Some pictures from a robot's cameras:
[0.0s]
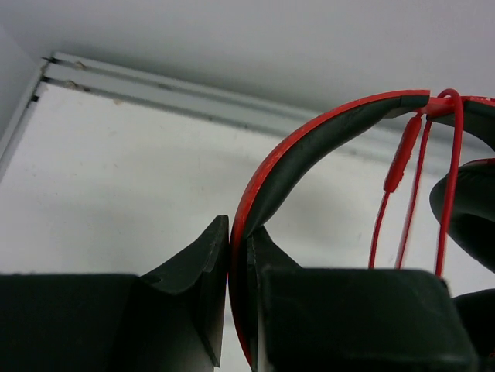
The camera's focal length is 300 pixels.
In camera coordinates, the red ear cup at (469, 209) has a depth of 16.0 centimetres.
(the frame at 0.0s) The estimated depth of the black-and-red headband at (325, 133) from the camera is 13.6 centimetres.
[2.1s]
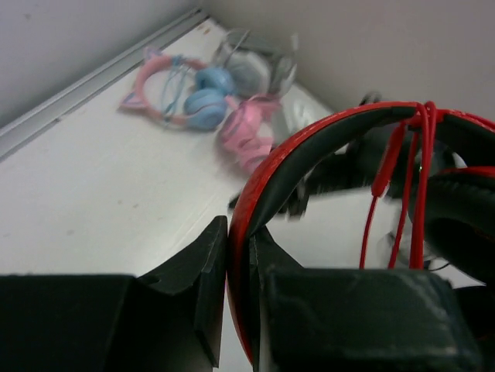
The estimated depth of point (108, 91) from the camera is 60.9 centimetres.
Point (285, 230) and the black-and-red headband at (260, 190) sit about 50.9 centimetres from each other.
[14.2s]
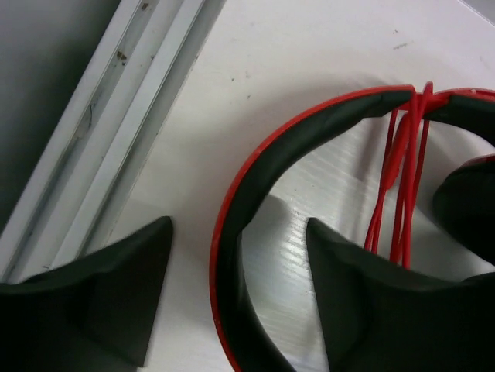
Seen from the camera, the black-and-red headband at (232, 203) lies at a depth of 13.4 centimetres.
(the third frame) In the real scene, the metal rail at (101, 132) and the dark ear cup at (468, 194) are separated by 19.2 centimetres, point to point.
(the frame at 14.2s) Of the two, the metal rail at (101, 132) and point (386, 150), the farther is point (386, 150).
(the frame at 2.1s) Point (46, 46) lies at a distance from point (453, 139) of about 62.2 centimetres.
